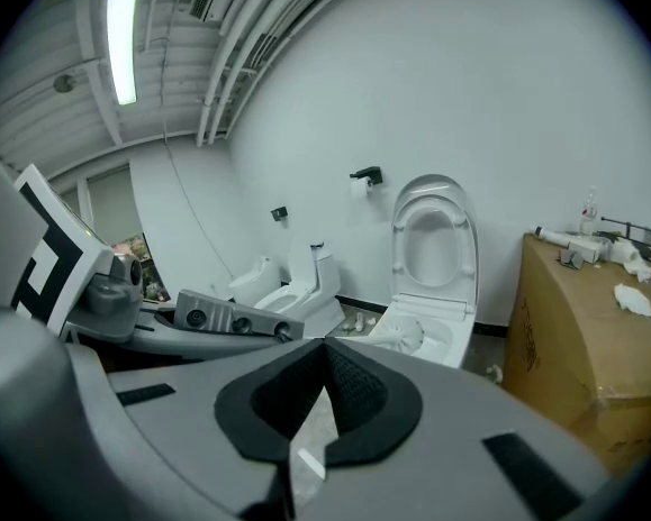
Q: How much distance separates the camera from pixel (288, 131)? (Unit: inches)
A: Pixel (288, 131) sits about 50.7 in away.
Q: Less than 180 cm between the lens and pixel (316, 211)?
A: Yep
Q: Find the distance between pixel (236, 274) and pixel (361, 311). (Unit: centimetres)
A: Close to 202.1 cm.
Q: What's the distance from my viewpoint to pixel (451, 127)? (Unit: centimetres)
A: I'd say 56.8 cm.
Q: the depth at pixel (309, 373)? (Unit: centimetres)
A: 8.9 cm from the camera.
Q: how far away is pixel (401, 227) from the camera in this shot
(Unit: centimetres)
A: The camera is 69.1 cm from pixel (401, 227).
